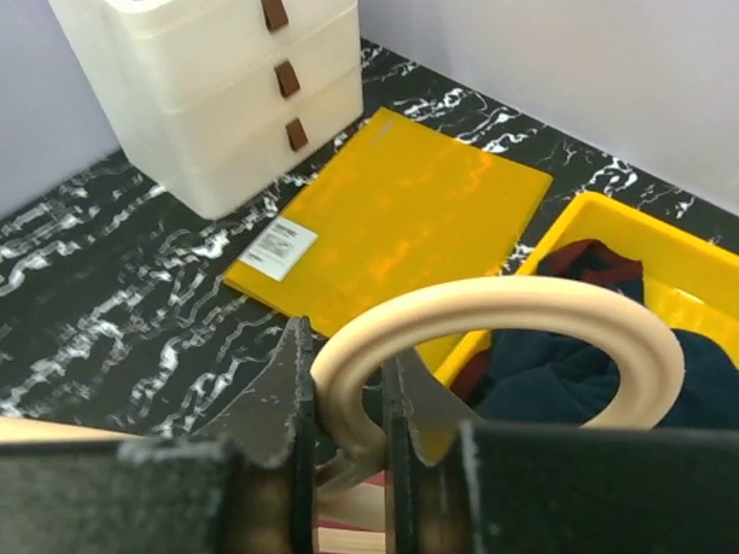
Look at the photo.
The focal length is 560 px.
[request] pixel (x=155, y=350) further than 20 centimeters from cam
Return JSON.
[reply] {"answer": true}
